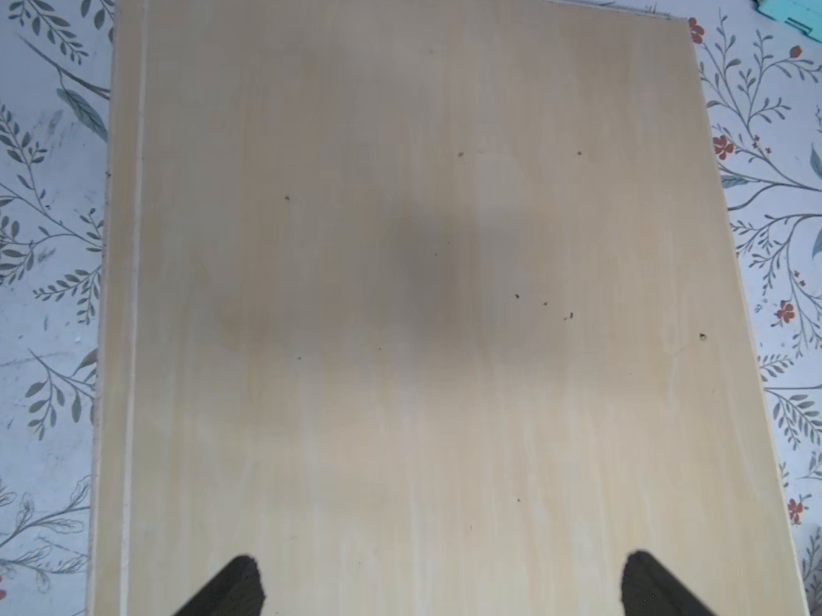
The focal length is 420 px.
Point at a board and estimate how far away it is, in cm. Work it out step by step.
Pixel: (432, 391)
Edge pixels: (101, 337), (750, 337)
Span in the image = 750 - 101 = 649 px
Physical span ≈ 29.8 cm
Distance from the camera = focal length · physical span / span in the image = 420 · 29.8 / 649 = 19.3 cm
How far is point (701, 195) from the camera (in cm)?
22.9
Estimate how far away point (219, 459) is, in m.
0.16
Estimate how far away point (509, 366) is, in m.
0.19
